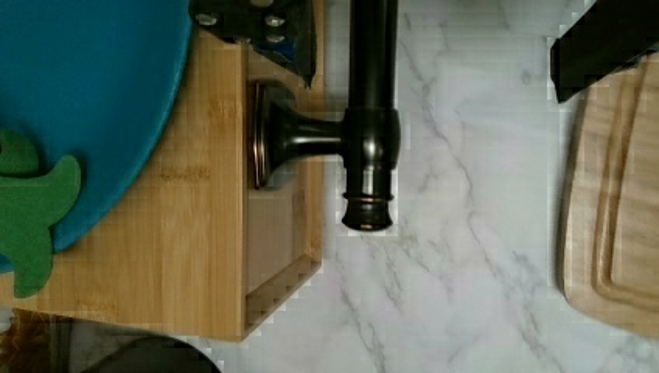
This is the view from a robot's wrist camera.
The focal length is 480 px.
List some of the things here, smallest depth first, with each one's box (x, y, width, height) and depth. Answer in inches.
- green felt toy: [0, 131, 81, 167]; 7.2 in
- bamboo wooden box: [0, 2, 323, 338]; 7.8 in
- blue plate: [0, 0, 191, 252]; 7.8 in
- wooden cutting board: [560, 56, 99, 280]; 10.4 in

